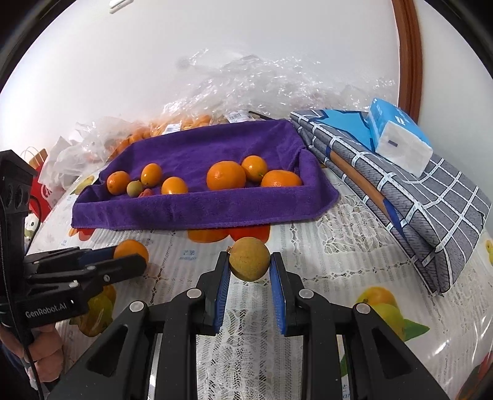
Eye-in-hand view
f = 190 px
**Suppose a cable pulls the orange near x=225, y=174 and the yellow-green fruit near x=249, y=254 toward the lens at the same speed. Does the yellow-green fruit near x=249, y=254 arrive first?
A: no
B: yes**
B

**Pulled directly away from the camera, would the yellow-green fruit near x=249, y=254 lead the way ahead of the orange near x=225, y=174?
A: yes
B: no**
B

